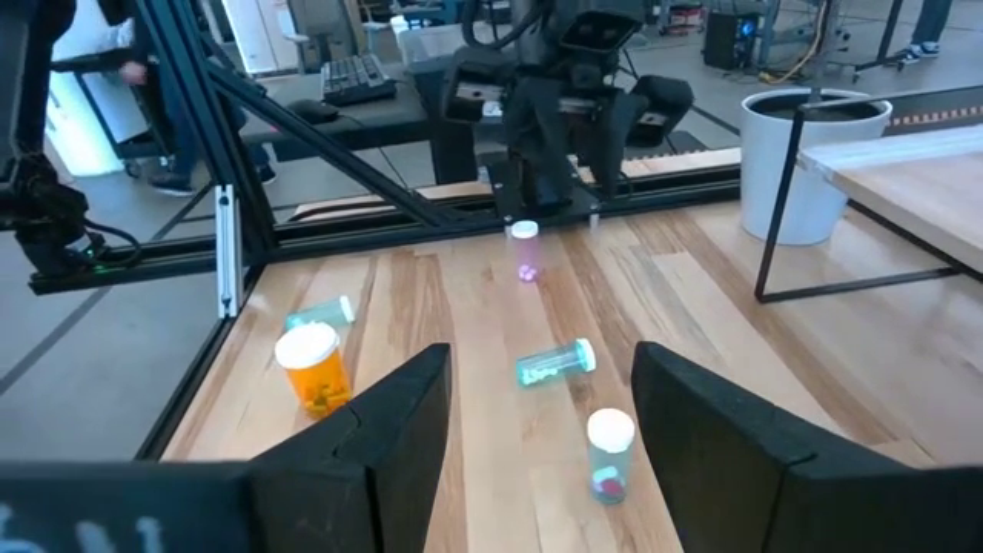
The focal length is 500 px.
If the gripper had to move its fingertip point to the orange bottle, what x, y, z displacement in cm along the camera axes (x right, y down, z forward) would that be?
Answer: (-15.2, 3.2, 26.3)
